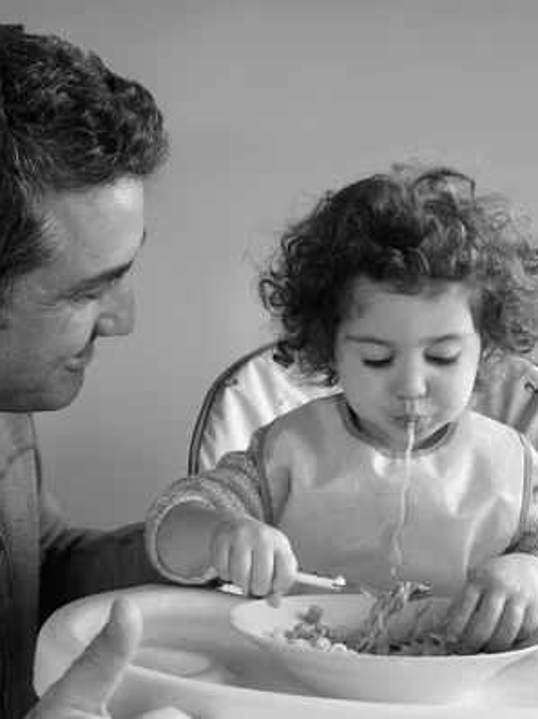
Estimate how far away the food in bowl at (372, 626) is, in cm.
103.3
